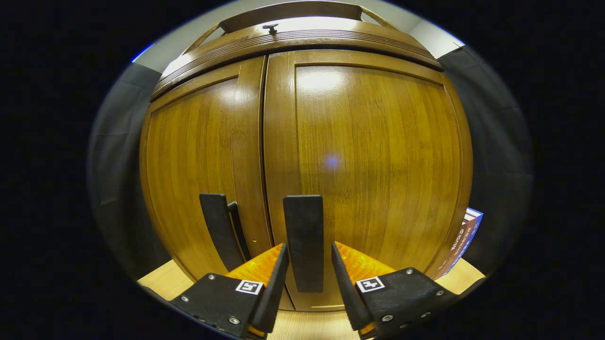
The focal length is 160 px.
Operator: Give me the range from the camera to the shoe cabinet seen at (369, 156). Measure in cm. Digits only.
Robot: 14.3
Operator: Tell me the distance from the camera to the spot at (286, 59). Measure in cm. Digits only.
Robot: 13.5
Operator: Measure the spot at (331, 77) to the shoe cabinet seen at (369, 156), straight line. Measure in cm. Digits only.
Robot: 10.8
Operator: If I'm looking through this camera, how far away is the spot at (341, 72) in cm? Digits only.
Robot: 13.4
Operator: Depth estimate for the spot at (331, 77), please. Measure in cm. Digits only.
Robot: 13.6
Operator: Please compute the straight-line distance between the spot at (341, 72) and the spot at (425, 115). Measure in cm. Digits only.
Robot: 11.7
Operator: The spot at (425, 115) or the spot at (199, 265), which one's closer?
Robot: spot at (425, 115)
